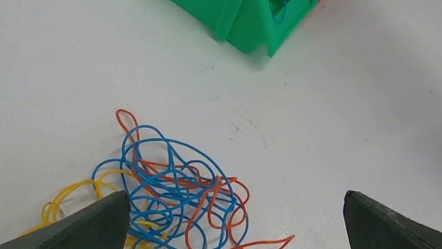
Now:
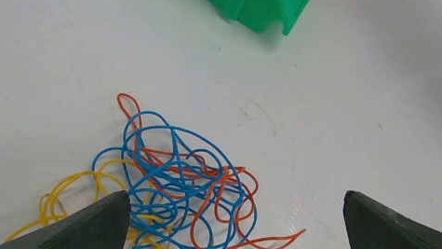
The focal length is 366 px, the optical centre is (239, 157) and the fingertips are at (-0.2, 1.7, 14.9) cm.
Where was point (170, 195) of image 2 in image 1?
[166, 202]
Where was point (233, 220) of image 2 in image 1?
[225, 226]
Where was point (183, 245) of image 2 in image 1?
out of view
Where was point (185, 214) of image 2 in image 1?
[180, 222]
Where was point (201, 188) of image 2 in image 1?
[195, 196]
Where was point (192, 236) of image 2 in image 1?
[186, 241]
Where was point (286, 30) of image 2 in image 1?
[270, 52]
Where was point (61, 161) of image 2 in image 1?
[63, 172]
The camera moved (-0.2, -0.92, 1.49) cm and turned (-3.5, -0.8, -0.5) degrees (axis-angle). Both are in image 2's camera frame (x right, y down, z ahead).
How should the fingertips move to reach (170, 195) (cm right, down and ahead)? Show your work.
Same point in image 1: (166, 202)
Lens distortion: small
Without the rotation = (166, 202) rotated by (3.5, 0.8, 0.5) degrees = (171, 179)
Parallax in y = 179 - 195 = -16 px
Pixels from centre = 179 - 157 = 22 px
Depth = (focal length * move down - pixels from centre * move ahead) / parallax = (366 * (-0.92) - 22 * 1.49) / (-16) = (-336.72 - 32.78) / (-16) = -369.5 / (-16) = 23.1 cm
Right of the camera = (x - centre x) * depth / focal length = (170 - 239) * 23.1 / 366 = -4.4 cm
Down from the camera = (y - centre y) * depth / focal length = (195 - 157) * 23.1 / 366 = 2.4 cm
From the fingertips = (right, down, depth) - fingertips = (-4.4, 2.4, 23.1) - (-0.2, 1.7, 14.9) = (-4.2, 0.7, 8.2) cm
Between the fingers? no
